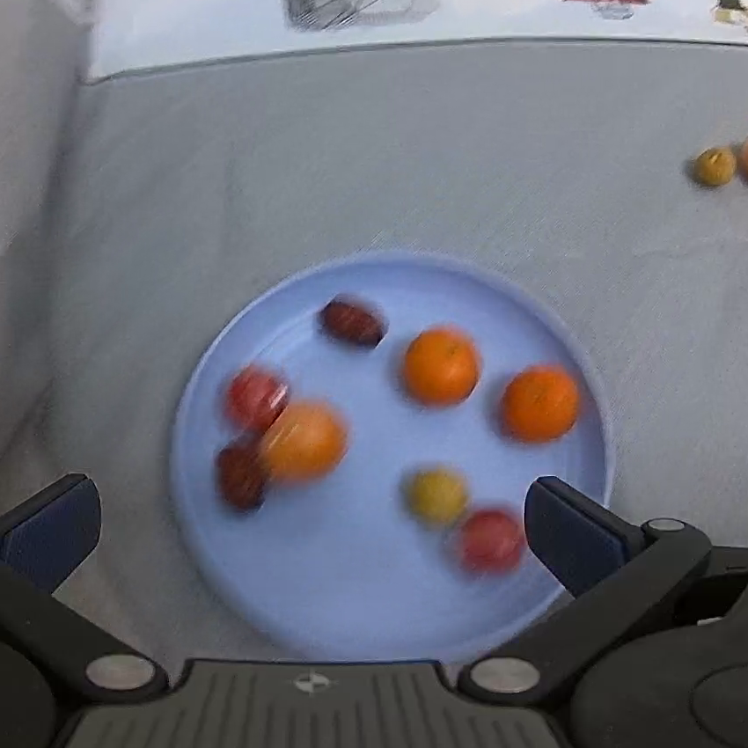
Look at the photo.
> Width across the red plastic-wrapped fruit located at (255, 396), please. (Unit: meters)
0.03 m
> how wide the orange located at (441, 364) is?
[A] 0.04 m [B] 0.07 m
A
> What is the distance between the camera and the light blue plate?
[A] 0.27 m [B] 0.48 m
A
